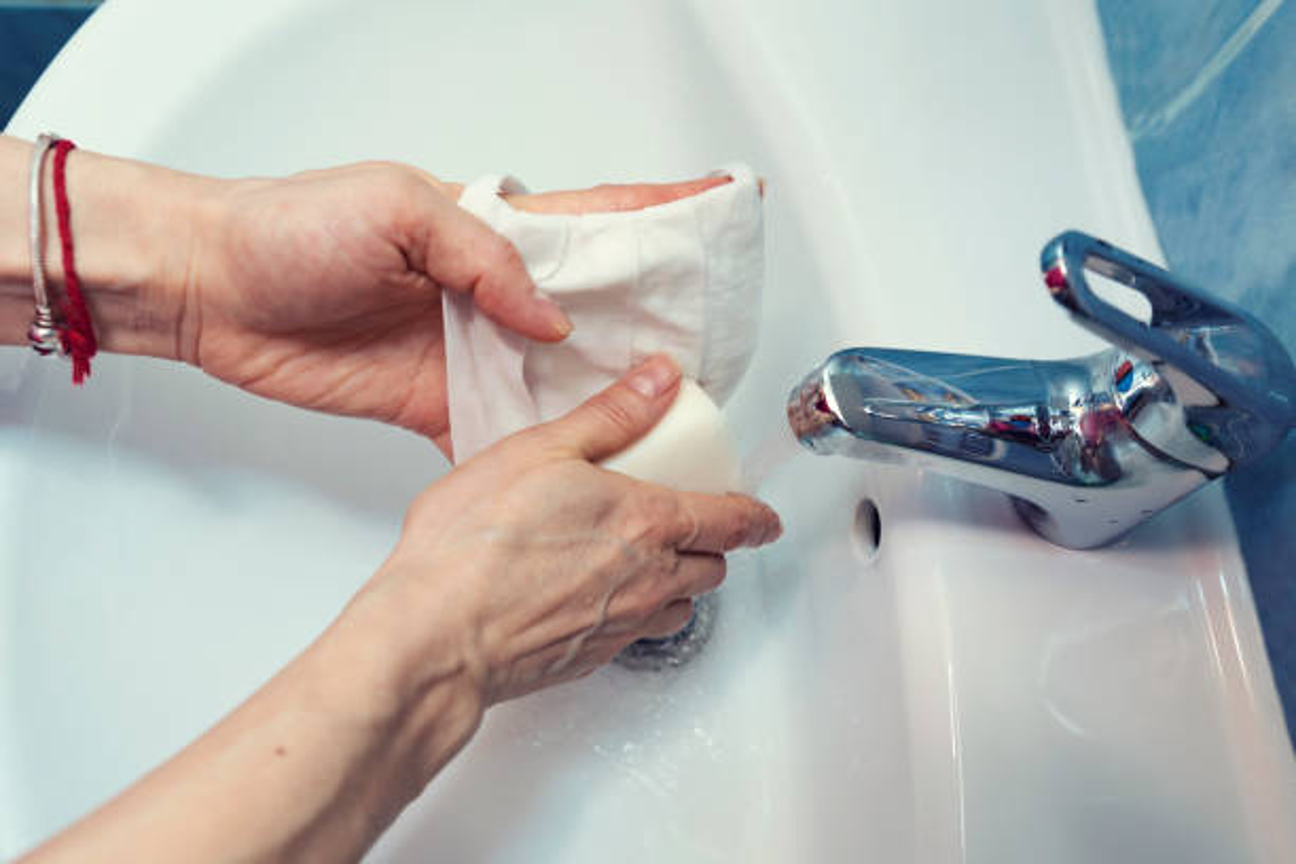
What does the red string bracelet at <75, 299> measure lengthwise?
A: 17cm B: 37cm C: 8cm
C
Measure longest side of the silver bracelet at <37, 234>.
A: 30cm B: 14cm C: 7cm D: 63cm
C
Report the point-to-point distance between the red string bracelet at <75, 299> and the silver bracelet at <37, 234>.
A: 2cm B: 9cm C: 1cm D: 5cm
A
